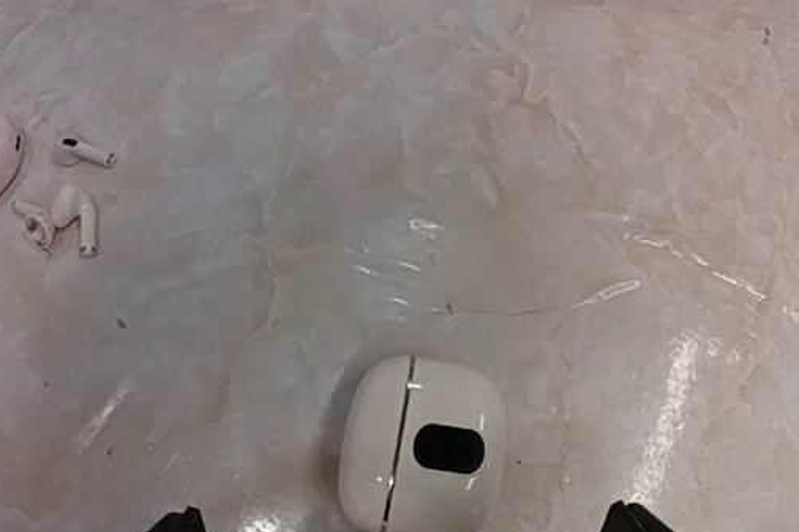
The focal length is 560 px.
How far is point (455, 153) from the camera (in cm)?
21.1
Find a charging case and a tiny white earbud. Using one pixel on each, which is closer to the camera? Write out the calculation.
Charging case: pixel (423, 445), depth ≈ 14.1 cm
Tiny white earbud: pixel (70, 150), depth ≈ 20.2 cm
Compare the depths: 14.1 < 20.2
Closer: charging case
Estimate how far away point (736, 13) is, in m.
0.27
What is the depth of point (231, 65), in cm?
23.3
